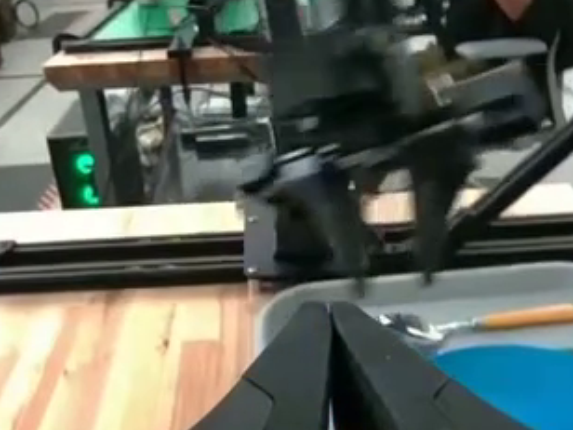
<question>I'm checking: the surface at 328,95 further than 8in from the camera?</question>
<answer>Yes</answer>
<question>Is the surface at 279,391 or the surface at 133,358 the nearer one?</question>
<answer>The surface at 279,391</answer>
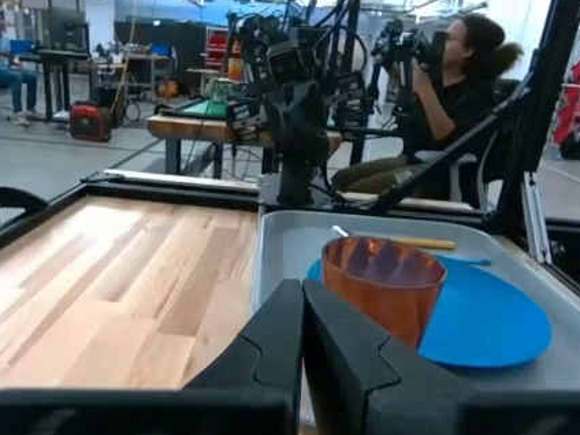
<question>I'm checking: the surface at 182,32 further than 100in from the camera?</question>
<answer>Yes</answer>
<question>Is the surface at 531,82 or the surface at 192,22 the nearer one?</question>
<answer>The surface at 531,82</answer>
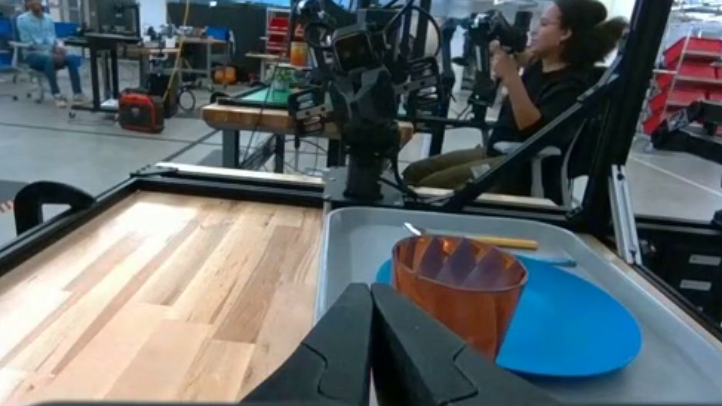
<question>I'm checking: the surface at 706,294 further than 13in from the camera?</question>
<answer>Yes</answer>
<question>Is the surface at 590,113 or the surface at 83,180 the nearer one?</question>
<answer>The surface at 590,113</answer>
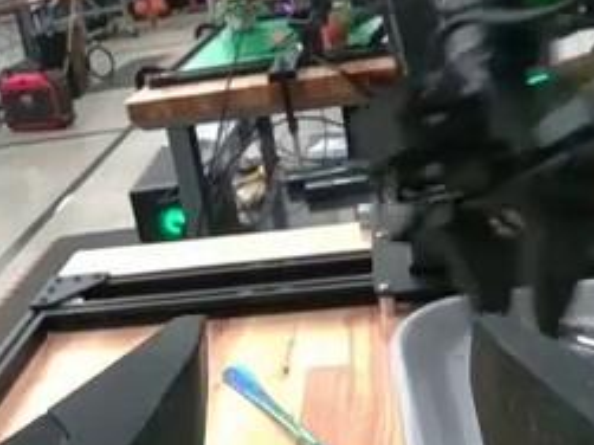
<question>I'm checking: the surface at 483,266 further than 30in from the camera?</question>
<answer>No</answer>
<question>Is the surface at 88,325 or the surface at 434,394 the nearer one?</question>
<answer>The surface at 434,394</answer>
